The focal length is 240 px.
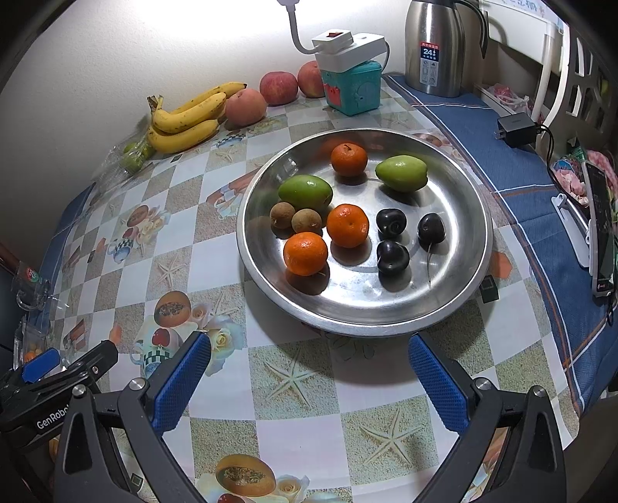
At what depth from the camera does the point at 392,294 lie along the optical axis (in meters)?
0.18

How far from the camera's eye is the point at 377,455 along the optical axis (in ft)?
0.42

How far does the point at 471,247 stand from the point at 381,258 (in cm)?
8.5

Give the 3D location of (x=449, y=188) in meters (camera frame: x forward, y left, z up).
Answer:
(0.208, -0.150, 0.082)

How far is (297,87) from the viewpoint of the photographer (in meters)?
0.36

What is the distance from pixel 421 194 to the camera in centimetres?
22.6

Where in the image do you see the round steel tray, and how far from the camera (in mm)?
(456, 293), 146 mm

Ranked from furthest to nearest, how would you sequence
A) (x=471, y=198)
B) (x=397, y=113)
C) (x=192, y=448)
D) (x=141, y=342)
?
(x=397, y=113) → (x=141, y=342) → (x=471, y=198) → (x=192, y=448)

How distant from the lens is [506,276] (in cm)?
16.7

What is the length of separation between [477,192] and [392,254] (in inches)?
4.46

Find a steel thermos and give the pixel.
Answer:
(435, 46)

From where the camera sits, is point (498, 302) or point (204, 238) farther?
point (204, 238)

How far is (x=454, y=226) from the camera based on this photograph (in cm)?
19.7

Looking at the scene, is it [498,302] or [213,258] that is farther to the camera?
[213,258]

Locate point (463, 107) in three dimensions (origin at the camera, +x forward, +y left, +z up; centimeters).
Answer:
(30.6, -30.0, 30.5)

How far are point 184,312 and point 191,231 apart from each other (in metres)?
0.10

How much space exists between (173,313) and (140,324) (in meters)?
0.06

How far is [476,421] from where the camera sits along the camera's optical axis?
4.5 centimetres

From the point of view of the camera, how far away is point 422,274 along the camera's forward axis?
0.614 feet
